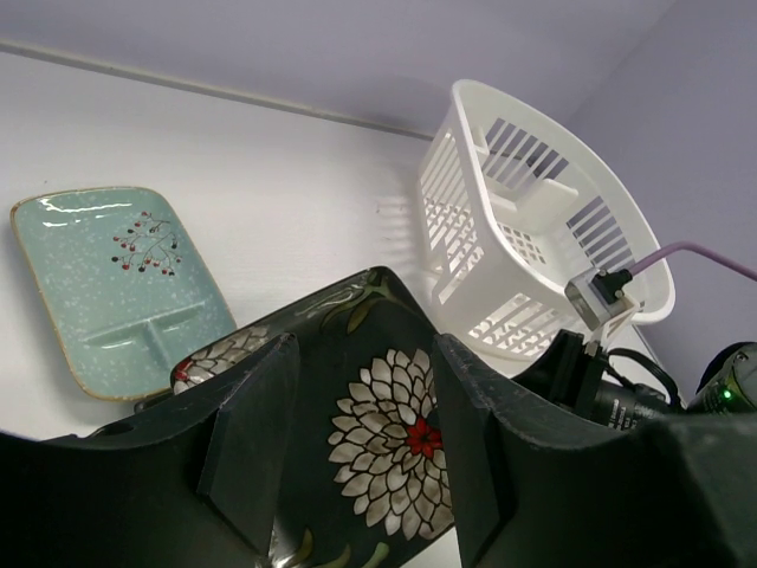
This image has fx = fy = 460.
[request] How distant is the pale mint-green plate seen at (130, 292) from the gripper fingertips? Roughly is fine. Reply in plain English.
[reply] It's 327 mm.
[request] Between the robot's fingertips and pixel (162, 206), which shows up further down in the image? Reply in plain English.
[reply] In the image, the robot's fingertips appear further down.
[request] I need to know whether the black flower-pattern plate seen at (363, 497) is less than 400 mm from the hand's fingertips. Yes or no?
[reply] yes
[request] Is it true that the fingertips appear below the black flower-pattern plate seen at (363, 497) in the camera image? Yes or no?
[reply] No.
